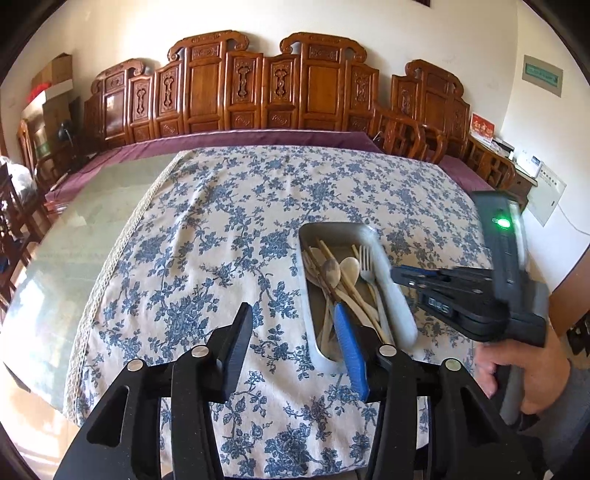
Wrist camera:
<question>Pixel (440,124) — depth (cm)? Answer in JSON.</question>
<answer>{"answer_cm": 117.0}</answer>
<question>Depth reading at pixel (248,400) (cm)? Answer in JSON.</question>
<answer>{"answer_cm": 21.0}</answer>
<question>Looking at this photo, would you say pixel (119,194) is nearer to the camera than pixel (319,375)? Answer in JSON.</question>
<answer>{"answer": false}</answer>
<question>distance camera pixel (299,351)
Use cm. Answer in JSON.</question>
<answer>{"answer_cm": 25.6}</answer>
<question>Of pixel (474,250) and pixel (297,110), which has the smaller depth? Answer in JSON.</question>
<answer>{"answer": "pixel (474,250)"}</answer>
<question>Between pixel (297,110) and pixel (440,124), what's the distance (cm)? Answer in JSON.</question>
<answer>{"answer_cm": 101.5}</answer>
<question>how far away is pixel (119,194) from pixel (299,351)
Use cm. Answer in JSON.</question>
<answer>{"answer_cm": 61.2}</answer>
